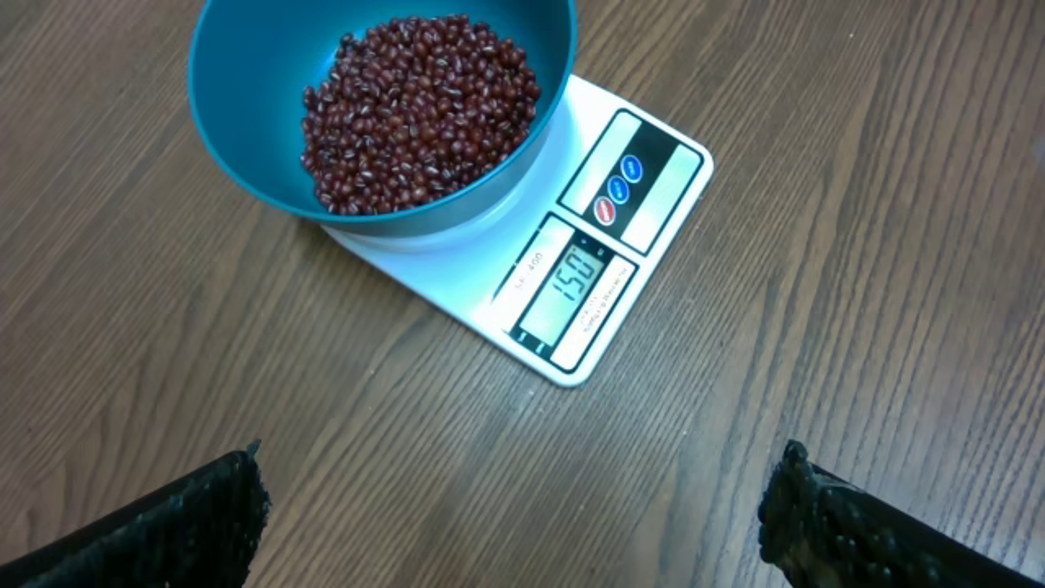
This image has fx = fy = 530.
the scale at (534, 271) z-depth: 28 centimetres
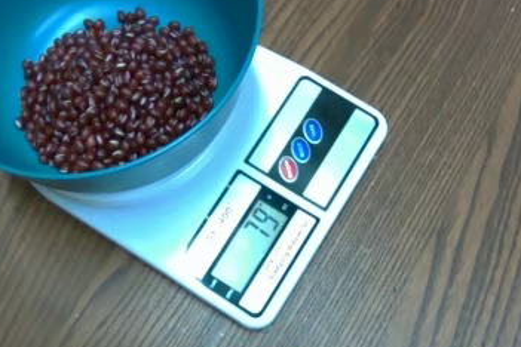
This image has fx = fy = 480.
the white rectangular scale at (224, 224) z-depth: 28 centimetres
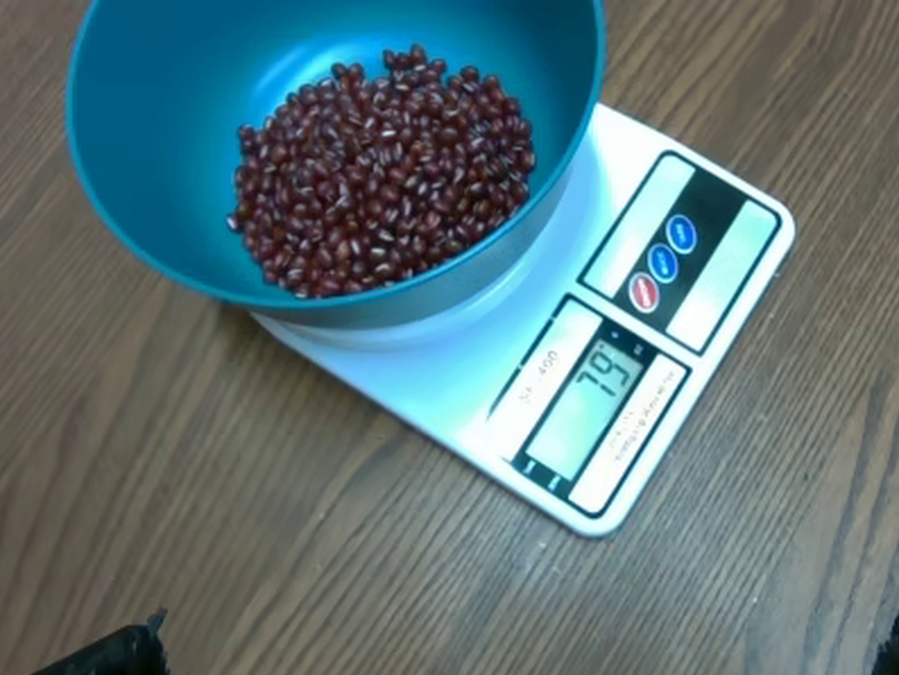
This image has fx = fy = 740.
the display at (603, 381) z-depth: 28 centimetres
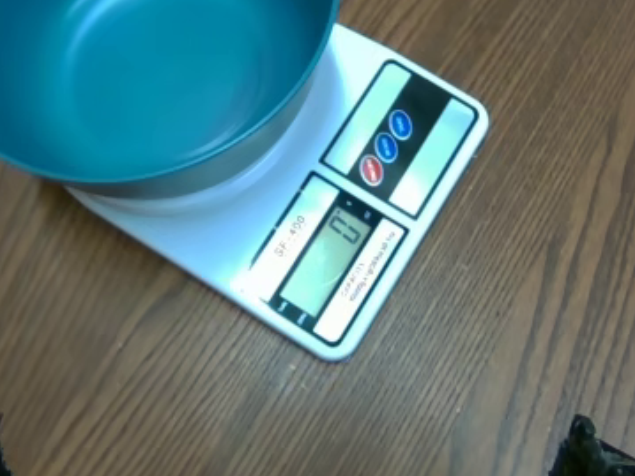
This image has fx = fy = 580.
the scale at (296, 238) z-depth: 28 centimetres
